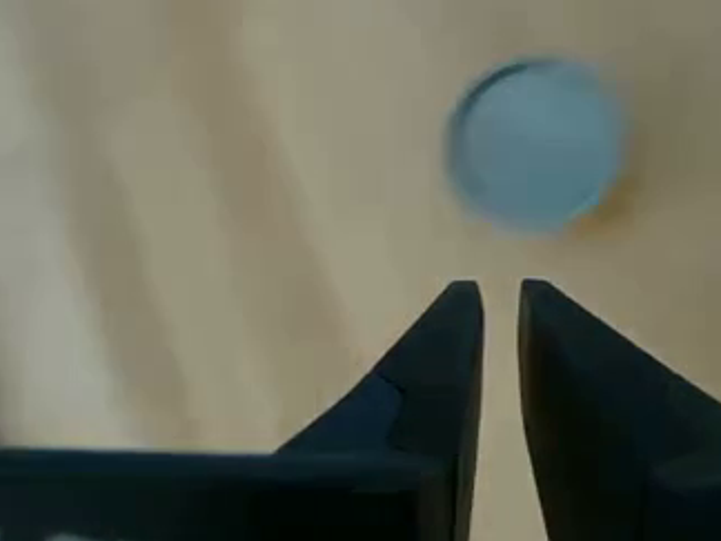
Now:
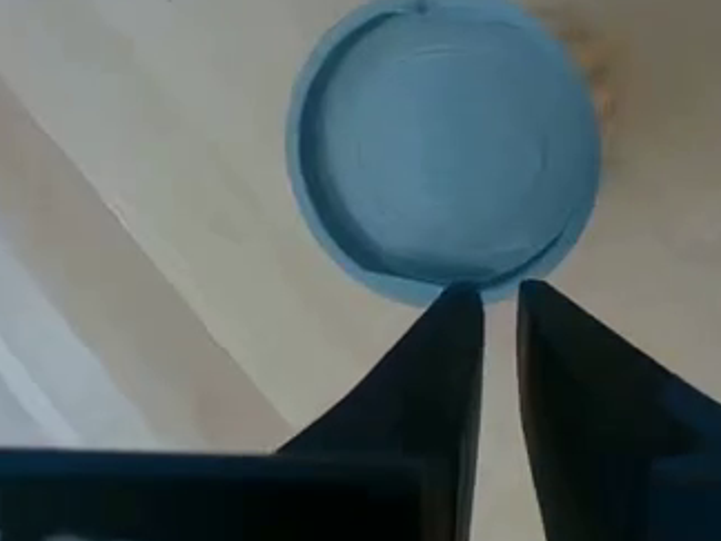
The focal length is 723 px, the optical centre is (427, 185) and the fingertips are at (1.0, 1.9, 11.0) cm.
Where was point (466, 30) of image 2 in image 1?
[559, 80]
